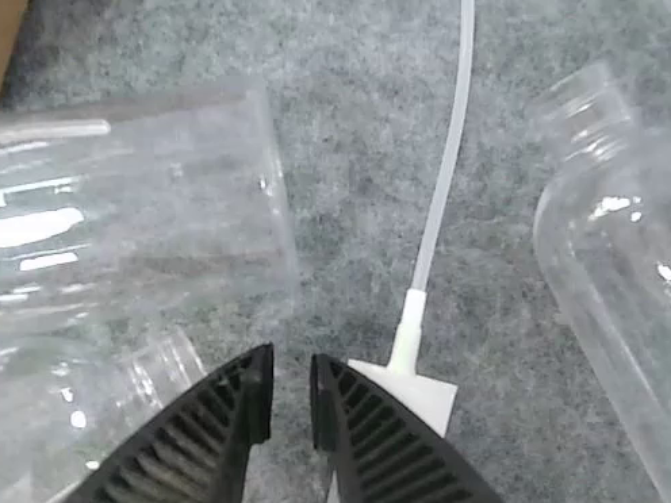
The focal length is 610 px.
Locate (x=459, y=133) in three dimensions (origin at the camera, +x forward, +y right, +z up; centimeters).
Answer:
(14.8, 3.0, 2.9)

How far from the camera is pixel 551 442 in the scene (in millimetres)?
138

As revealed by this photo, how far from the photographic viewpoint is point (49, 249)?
0.466 feet

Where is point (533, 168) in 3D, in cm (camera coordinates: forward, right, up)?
(14.7, 4.7, 2.0)

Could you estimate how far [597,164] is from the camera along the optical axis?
5.78 inches

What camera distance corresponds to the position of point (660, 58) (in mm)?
151

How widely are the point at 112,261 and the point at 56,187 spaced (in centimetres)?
2.3

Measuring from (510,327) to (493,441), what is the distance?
0.026 meters

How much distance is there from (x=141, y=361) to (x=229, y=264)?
3.0cm

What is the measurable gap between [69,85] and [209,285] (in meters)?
0.059

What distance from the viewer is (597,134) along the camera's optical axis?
0.485 feet

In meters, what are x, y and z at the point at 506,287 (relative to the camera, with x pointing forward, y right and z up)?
(0.143, 0.040, -0.008)

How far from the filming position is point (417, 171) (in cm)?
14.6

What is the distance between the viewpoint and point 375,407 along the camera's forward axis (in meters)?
0.109

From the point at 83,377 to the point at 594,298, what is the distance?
119 mm

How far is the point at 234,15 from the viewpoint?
0.497ft

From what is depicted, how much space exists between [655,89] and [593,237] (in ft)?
0.132

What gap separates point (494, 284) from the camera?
0.143m
